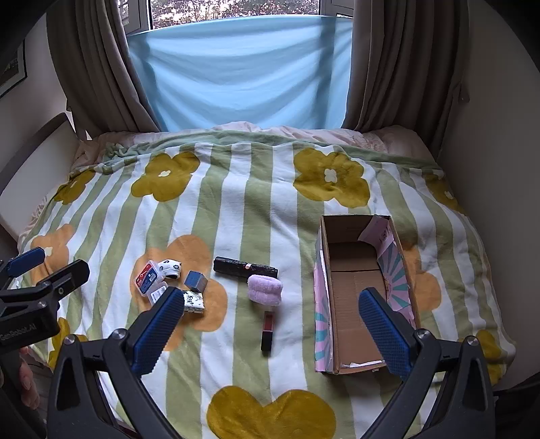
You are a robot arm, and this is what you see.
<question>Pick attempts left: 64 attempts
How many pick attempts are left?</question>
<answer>64 attempts</answer>
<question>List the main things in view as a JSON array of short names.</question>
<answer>["bed", "striped floral bedding", "open box", "black cylindrical item", "dark slim item with a red end", "pale pink bundle", "small boxes", "curtains", "blue window covering", "robot grippers"]</answer>
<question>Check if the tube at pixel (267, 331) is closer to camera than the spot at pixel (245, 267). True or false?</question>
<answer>true</answer>
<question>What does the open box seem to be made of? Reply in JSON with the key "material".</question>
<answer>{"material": "cardboard"}</answer>
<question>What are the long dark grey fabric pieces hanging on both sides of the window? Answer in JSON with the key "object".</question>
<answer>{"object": "curtains"}</answer>
